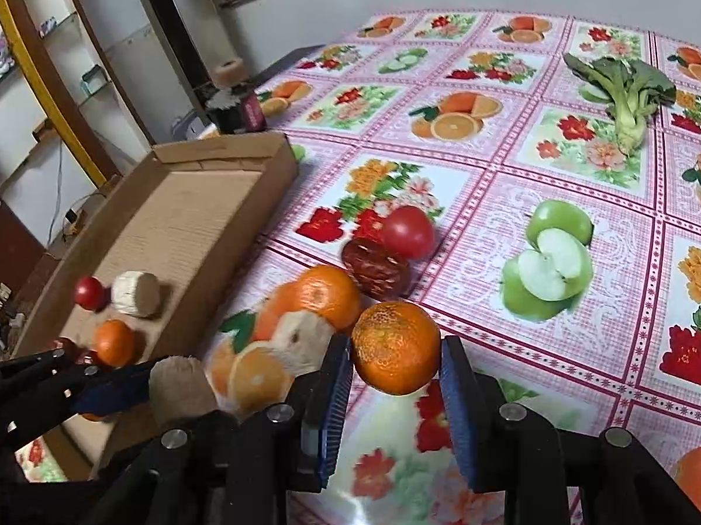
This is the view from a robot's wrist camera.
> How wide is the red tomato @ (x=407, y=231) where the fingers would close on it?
2.9 centimetres.
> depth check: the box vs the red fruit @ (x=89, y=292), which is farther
The box.
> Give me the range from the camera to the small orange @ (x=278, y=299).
21.8 centimetres.
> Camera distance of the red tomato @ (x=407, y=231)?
19.8 centimetres.
